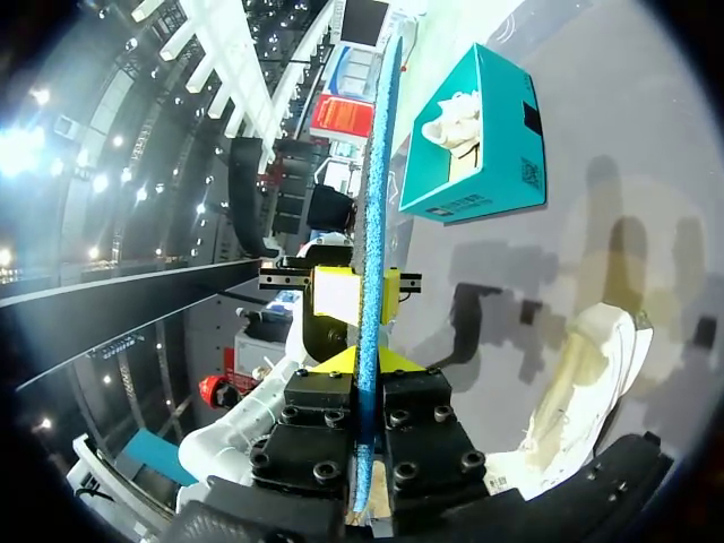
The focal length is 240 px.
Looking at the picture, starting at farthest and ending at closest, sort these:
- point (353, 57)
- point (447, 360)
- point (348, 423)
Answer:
point (353, 57), point (447, 360), point (348, 423)

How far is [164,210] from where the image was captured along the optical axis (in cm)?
434.8

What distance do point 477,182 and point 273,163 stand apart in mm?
7877

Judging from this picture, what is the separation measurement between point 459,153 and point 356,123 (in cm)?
725.2

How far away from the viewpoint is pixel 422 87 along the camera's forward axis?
3365 mm

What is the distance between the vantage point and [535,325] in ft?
0.929

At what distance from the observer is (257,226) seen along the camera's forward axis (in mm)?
6906

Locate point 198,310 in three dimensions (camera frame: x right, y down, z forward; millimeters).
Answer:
(-5276, 1577, 6057)

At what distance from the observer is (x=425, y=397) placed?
0.237 ft

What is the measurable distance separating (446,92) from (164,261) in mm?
7037

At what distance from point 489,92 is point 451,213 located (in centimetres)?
29.3

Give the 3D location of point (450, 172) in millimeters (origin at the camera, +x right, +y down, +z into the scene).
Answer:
(244, -256, 637)

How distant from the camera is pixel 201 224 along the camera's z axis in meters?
5.886

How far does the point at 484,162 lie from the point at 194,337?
8.319 metres

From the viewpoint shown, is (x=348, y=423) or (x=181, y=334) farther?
(x=181, y=334)

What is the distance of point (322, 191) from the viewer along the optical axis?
6.615m

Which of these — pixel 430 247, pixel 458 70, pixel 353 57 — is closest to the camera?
pixel 458 70

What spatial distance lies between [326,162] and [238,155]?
2.830 meters

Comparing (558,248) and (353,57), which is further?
(353,57)

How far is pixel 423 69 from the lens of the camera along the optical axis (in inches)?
129.93

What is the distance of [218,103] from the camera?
15.054ft

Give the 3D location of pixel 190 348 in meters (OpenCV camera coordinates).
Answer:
(-5.626, 2.835, 5.744)
